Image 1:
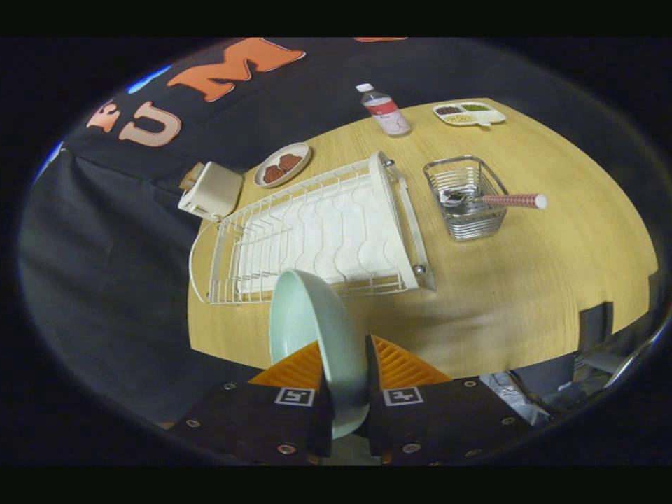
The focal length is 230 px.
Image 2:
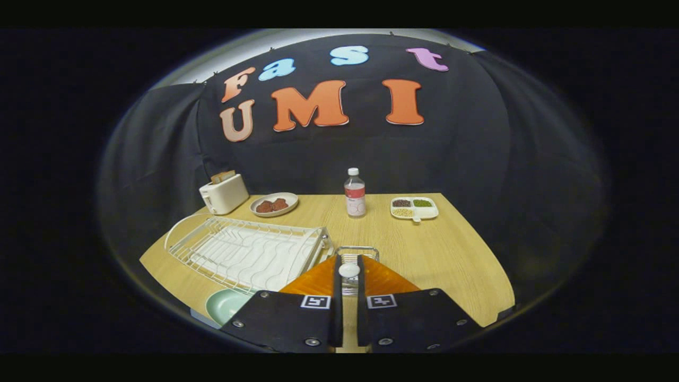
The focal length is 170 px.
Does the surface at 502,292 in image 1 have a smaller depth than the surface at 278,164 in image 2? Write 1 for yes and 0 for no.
1
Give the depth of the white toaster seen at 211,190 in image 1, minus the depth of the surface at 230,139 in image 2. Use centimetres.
-22.4 centimetres
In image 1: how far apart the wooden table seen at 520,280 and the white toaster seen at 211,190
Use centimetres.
75.1 centimetres
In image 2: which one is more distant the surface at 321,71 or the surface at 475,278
the surface at 321,71
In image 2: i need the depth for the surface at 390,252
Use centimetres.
38.4 centimetres
